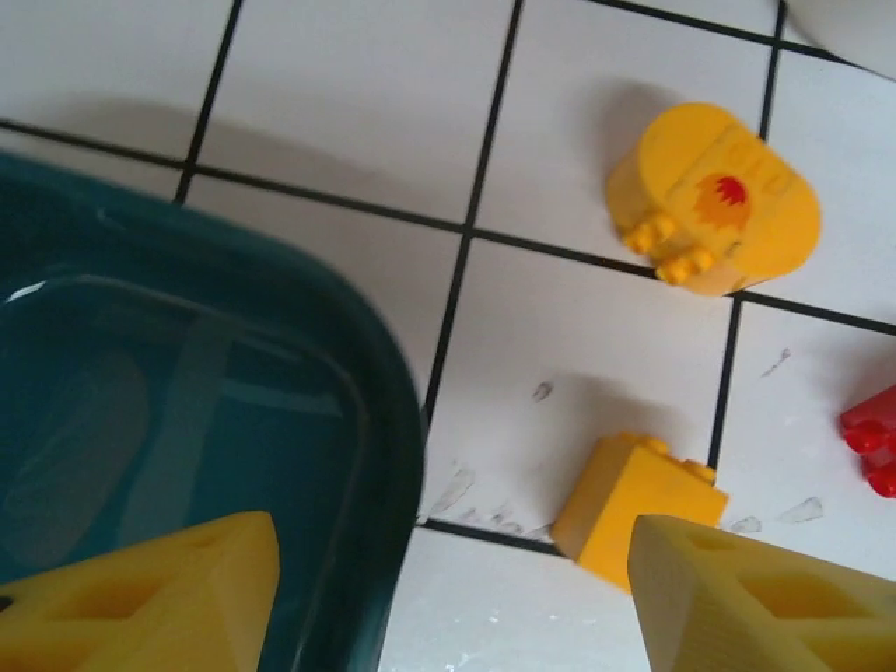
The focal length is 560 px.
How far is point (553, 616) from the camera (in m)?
0.18
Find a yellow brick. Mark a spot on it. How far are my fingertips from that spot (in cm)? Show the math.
Where the fingertips would meet: pixel (453, 540), depth ≈ 9.4 cm
Yellow brick: pixel (636, 504), depth ≈ 15.6 cm
Ahead = object depth - fingertip depth = 15.6 - 9.4 = 6.2 cm
Right of the fingertips ≈ 5.3 cm
Down from the fingertips ≈ 1.3 cm
Total distance = sqrt(ahead^2 + right^2 + down^2) = sqrt(6.2^2 + 5.3^2 + 1.3^2) = 8.3 cm
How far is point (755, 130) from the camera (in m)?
0.20
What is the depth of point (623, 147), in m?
0.20
